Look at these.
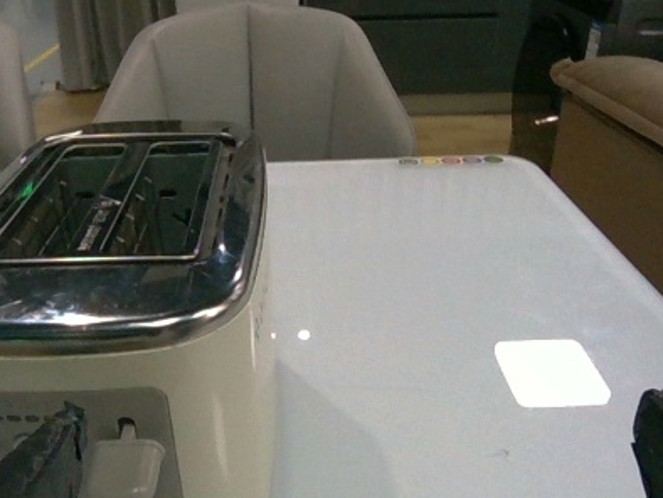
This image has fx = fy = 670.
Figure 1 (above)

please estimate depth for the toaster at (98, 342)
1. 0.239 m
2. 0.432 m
1
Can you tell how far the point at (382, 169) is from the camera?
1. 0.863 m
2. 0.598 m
1
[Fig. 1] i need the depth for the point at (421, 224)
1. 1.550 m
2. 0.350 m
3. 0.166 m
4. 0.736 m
4
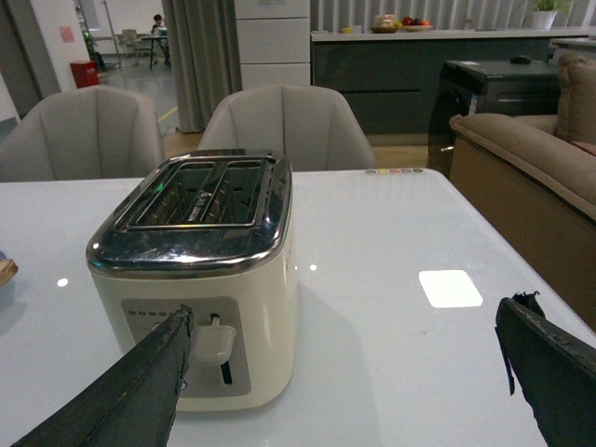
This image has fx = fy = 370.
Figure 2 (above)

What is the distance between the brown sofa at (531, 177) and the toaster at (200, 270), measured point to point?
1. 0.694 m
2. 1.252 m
2
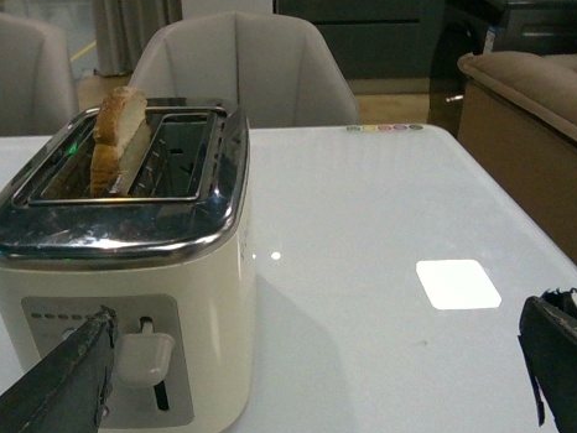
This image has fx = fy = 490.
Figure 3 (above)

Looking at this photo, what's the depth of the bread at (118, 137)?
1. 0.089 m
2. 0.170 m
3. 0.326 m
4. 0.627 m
3
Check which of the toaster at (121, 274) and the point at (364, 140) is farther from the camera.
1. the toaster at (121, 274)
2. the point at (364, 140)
2
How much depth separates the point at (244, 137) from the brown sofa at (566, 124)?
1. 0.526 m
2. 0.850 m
2
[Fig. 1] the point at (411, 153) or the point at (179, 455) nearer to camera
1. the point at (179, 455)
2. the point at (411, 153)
1
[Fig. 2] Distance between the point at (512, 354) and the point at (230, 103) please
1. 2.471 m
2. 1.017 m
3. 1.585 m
2
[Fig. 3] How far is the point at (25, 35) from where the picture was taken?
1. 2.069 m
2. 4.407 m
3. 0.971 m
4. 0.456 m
3
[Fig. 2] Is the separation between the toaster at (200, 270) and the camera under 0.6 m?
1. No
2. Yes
2
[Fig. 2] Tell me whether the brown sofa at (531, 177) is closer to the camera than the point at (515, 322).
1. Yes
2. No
2
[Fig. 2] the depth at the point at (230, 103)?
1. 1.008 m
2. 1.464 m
1
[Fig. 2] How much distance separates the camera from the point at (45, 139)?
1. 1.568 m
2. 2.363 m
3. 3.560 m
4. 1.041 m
4
